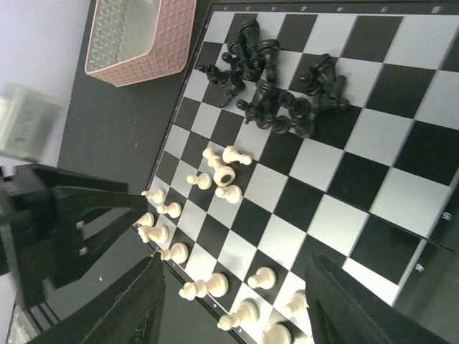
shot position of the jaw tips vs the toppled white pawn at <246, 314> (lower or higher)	higher
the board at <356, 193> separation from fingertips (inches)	4.9
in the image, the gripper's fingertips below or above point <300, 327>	above
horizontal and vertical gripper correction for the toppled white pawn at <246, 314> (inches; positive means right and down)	[0.4, 4.7]
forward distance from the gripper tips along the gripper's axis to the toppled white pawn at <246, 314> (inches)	2.9
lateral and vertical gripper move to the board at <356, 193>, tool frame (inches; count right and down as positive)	[3.2, 0.9]
